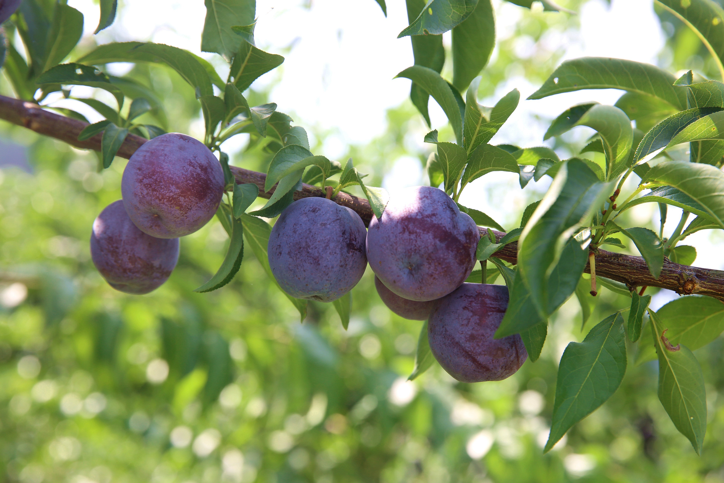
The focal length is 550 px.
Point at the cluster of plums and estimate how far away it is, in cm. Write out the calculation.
Position in the image: (403, 273)
Opposite edges: (286, 210), (527, 355)
Apparent size = sqrt((527 - 286)**2 + (355 - 210)**2) = 281 px
Real size ~ 14.3 cm
Depth = focal length * real size / apparent size = 550 * 14.3 / 281 = 28.0 cm
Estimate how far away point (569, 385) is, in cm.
25.2
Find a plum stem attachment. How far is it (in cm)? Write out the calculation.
Position in the image: (593, 273)
Opposite edges: (591, 251), (594, 296)
Apparent size = sqrt((594 - 591)**2 + (296 - 251)**2) = 45 px
Real size ~ 2.2 cm
Depth = focal length * real size / apparent size = 550 * 2.2 / 45 = 26.9 cm
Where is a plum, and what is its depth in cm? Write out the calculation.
Position in the image: (422, 244)
Opposite edges: (420, 186), (423, 300)
Apparent size = sqrt((423 - 420)**2 + (300 - 186)**2) = 114 px
Real size ~ 5.5 cm
Depth = focal length * real size / apparent size = 550 * 5.5 / 114 = 26.5 cm
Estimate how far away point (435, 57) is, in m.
0.348
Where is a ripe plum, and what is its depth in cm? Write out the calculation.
Position in the image: (474, 334)
Opposite edges: (456, 290), (494, 380)
Apparent size = sqrt((494 - 456)**2 + (380 - 290)**2) = 98 px
Real size ~ 5.1 cm
Depth = focal length * real size / apparent size = 550 * 5.1 / 98 = 28.6 cm
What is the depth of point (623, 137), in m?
0.259
